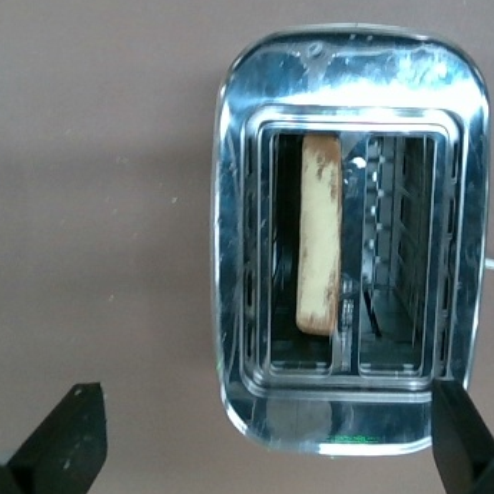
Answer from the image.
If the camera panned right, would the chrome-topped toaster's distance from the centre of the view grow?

No

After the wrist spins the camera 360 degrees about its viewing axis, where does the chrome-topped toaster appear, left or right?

Right

